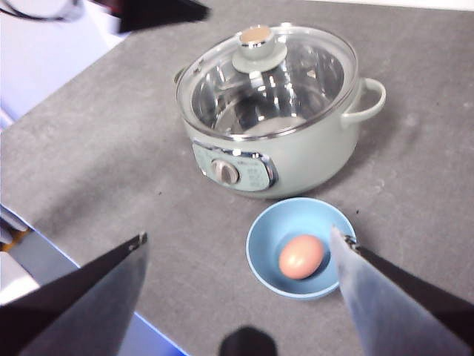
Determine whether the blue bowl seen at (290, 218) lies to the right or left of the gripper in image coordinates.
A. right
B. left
A.
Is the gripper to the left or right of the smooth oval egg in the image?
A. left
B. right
A.
